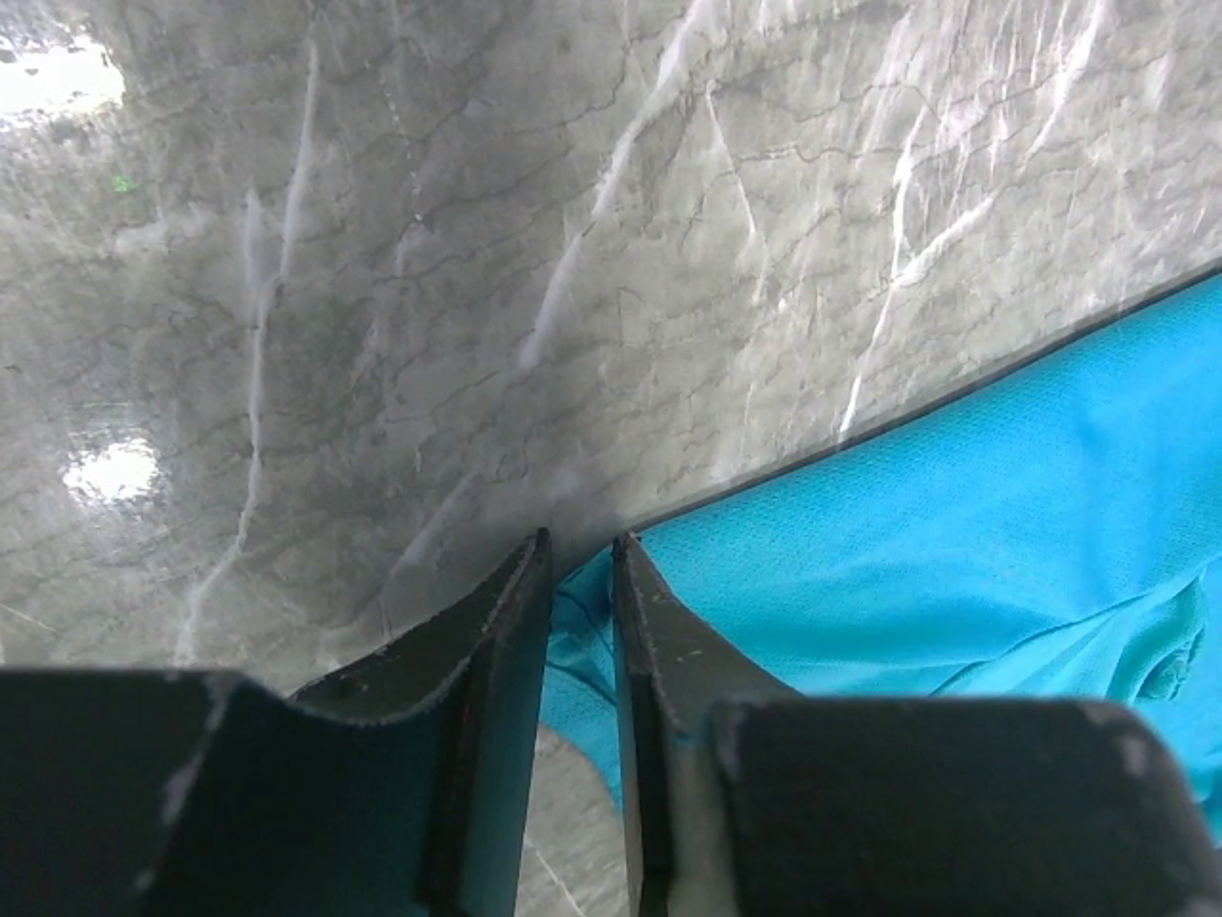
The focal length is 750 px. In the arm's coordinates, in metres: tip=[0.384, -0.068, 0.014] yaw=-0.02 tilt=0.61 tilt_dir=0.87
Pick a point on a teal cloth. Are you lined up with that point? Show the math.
Teal cloth: pixel (1020, 543)
Where the gripper would land, going straight down: (568, 538)
Error right in the picture ≈ 0.131 m
Error up in the picture ≈ -0.027 m
Picture right, in the arm's axes = (cos(yaw), sin(yaw)) = (cos(-0.02), sin(-0.02)) = (1.000, -0.020)
Picture up, in the arm's axes = (-sin(yaw), cos(yaw)) = (0.020, 1.000)
Move = error right × picture right + error up × picture up = 0.131 × (1.000, -0.020) + (-0.027) × (0.020, 1.000) = (0.130, -0.030) m
New position = tip + move = (0.384, -0.068) + (0.130, -0.030) = (0.514, -0.098) m
Length of the move = √(0.130² + (-0.030)²) = 0.133 m
Lined up (within 0.02 m)? 0.133 ≥ 0.02, so no
